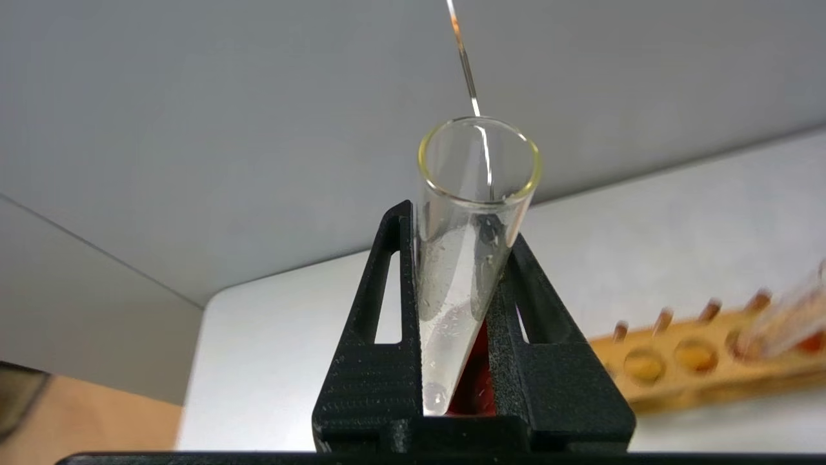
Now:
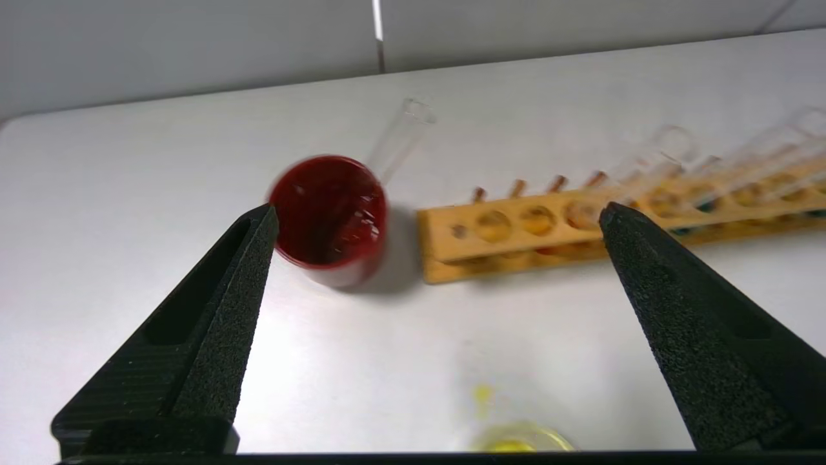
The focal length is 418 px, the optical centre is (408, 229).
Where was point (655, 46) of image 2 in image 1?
[795, 141]
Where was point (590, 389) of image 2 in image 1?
out of view
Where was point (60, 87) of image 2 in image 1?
[253, 263]
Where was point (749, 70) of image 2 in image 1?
out of view
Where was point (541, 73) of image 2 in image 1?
[664, 191]
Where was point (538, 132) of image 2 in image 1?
[675, 250]
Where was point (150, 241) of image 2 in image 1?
[316, 388]
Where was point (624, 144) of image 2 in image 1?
[787, 252]
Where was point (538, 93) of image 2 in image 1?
[666, 211]
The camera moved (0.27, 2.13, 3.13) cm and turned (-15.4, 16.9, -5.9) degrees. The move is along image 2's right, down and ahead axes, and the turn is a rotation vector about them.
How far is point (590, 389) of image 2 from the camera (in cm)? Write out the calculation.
Match in image 1: out of view, so can't triangulate
Estimated depth ≈ 32.1 cm
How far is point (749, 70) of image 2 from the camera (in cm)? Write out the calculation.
Match in image 1: out of view, so can't triangulate
Estimated depth ≈ 41.4 cm
